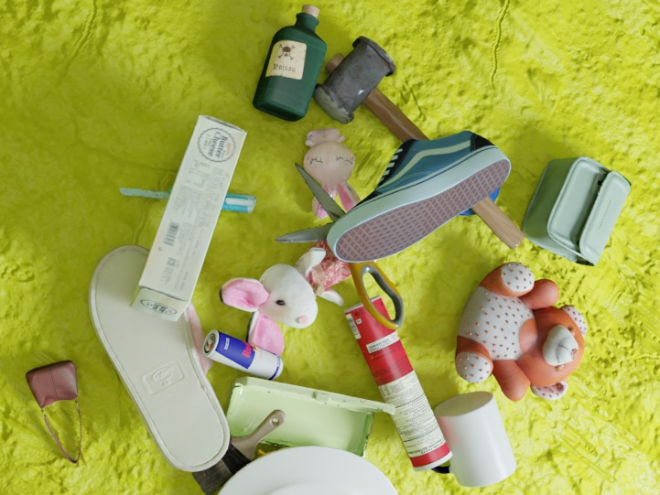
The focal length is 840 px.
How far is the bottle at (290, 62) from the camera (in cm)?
99.2
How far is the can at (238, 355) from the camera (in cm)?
96.8
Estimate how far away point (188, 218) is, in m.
0.894
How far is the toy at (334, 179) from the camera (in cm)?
101.8
